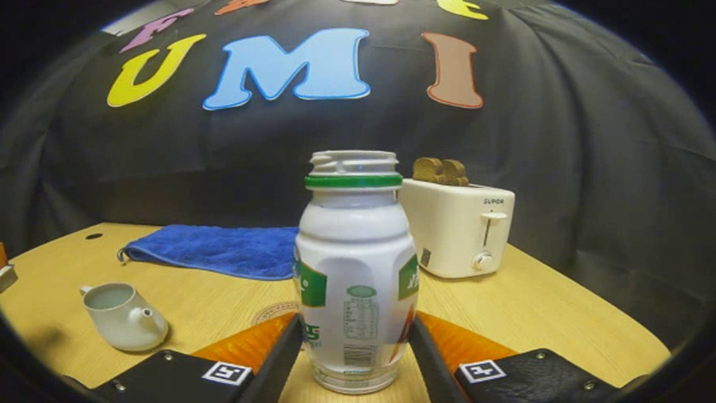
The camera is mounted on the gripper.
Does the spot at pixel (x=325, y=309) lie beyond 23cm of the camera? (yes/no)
no
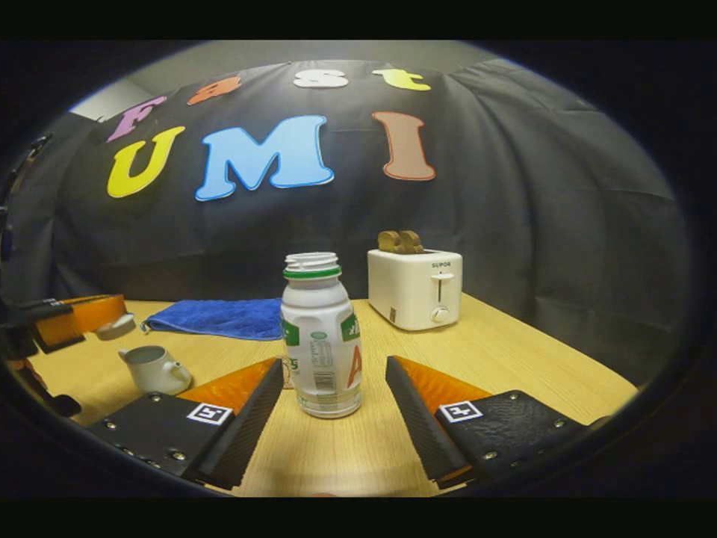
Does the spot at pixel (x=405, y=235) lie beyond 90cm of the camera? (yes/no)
no
